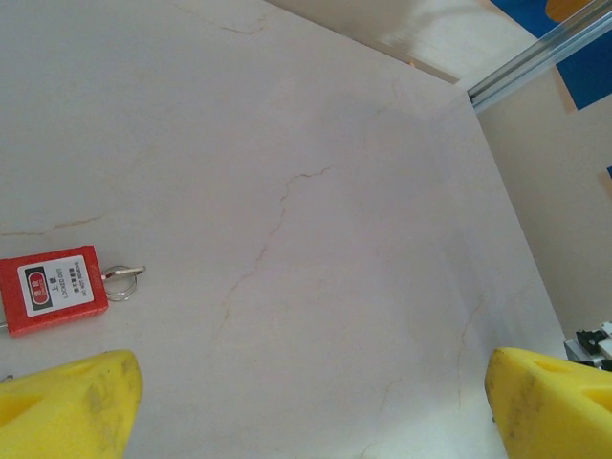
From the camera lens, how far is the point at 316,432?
27.8 cm

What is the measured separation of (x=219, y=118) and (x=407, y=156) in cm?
26.7

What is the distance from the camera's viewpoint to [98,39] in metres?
0.291

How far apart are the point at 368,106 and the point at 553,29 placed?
41.6 centimetres

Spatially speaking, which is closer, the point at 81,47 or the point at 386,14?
the point at 81,47

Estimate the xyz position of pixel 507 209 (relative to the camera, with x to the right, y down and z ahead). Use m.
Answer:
(0.334, -0.032, 0.623)

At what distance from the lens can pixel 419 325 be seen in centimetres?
38.8

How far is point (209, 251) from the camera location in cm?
28.1

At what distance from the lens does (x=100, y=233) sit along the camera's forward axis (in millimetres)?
240

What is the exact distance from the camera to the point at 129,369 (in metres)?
0.090

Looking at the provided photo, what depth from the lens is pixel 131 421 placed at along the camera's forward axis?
0.297ft

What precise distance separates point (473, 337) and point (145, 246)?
37.3cm

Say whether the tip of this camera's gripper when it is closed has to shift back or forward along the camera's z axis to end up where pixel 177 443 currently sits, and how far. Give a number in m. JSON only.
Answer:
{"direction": "forward", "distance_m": 0.129}

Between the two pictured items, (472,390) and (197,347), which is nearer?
(197,347)

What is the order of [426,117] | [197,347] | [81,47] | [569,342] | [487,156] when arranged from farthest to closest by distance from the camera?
[487,156]
[426,117]
[569,342]
[81,47]
[197,347]

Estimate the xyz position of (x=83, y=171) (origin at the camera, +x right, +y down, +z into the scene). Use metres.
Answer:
(-0.148, -0.038, 0.248)

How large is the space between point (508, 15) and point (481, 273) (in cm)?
41.2

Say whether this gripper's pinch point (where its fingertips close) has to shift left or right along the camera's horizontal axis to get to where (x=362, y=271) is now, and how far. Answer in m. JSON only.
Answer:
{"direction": "right", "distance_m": 0.053}

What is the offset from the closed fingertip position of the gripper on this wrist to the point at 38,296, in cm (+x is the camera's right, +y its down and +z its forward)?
(-14.0, 0.0, 9.9)

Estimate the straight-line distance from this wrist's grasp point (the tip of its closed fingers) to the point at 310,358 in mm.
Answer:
215

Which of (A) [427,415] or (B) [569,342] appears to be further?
(B) [569,342]

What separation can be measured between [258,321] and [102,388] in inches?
8.16

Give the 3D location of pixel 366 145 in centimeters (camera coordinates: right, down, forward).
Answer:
(7.2, -9.9, 45.0)

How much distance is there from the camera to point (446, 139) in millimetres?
583

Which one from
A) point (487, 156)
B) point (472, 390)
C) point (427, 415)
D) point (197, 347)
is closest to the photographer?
point (197, 347)

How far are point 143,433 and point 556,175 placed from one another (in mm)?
721

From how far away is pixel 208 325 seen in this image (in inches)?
10.23
